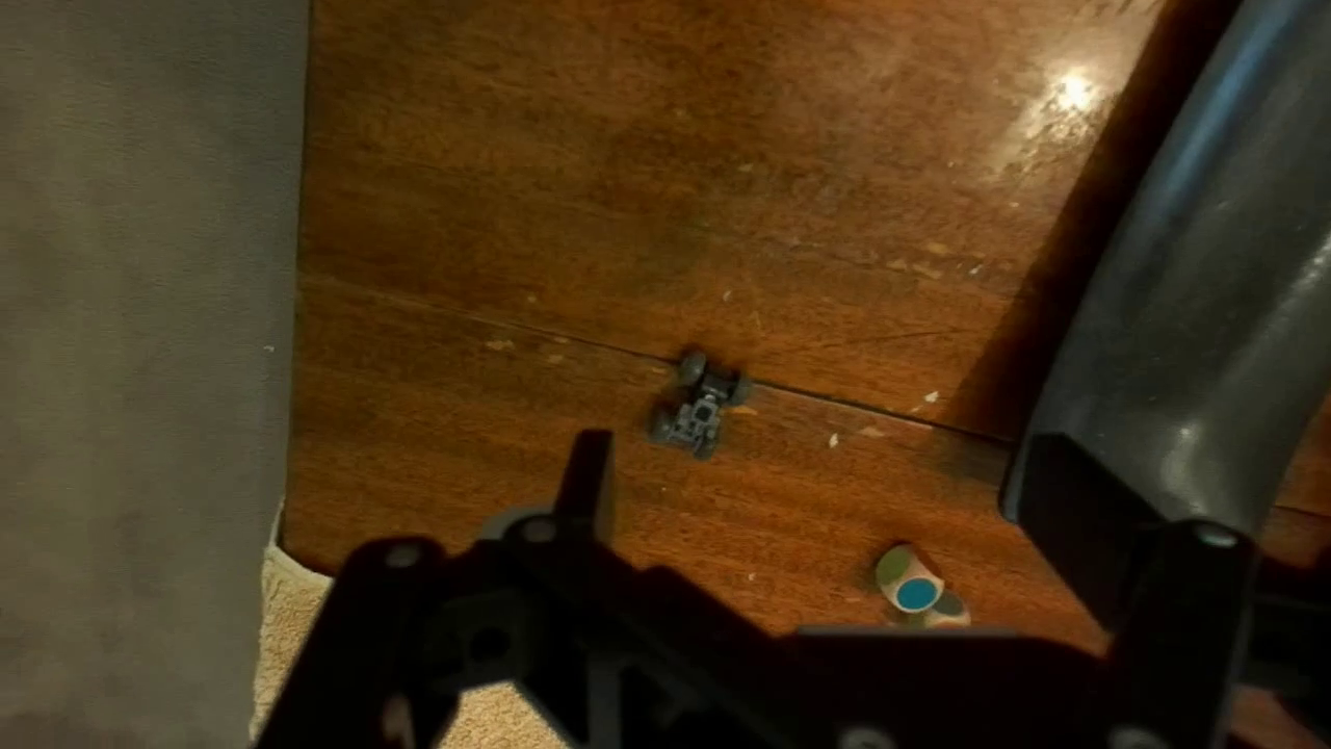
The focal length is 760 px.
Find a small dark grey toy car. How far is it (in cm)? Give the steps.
Pixel: (686, 424)
Edges: (679, 444), (720, 368)
Apparent size = √((720 - 679)² + (444 - 368)²) = 86 px
Physical size ≈ 3.3 cm
Distance = focal length × physical size / apparent size = 760 × 3.3 / 86 = 29.2 cm
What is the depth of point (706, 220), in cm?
25.8
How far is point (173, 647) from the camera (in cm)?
136.2
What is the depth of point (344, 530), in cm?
31.3
